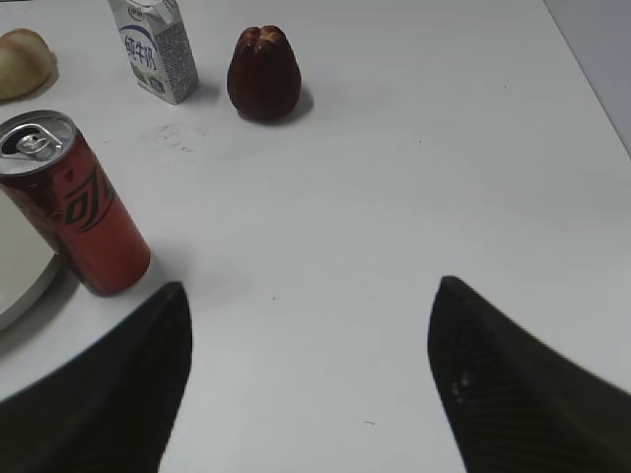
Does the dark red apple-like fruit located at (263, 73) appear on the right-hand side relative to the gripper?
No
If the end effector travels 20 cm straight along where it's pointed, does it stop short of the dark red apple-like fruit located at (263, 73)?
Yes
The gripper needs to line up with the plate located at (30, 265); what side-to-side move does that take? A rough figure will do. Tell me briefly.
Best guess: 22 cm left.
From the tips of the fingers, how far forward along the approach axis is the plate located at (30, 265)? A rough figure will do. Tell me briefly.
Looks like 24 cm.
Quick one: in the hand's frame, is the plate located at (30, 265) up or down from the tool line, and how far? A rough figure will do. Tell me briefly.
It's 12 cm down in the gripper's frame.
